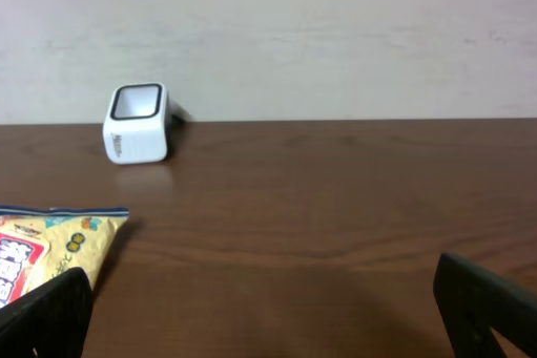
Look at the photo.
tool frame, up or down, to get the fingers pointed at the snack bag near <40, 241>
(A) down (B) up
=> A
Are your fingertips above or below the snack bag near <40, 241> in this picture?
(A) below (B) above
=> A
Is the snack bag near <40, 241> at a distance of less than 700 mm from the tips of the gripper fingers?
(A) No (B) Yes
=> B
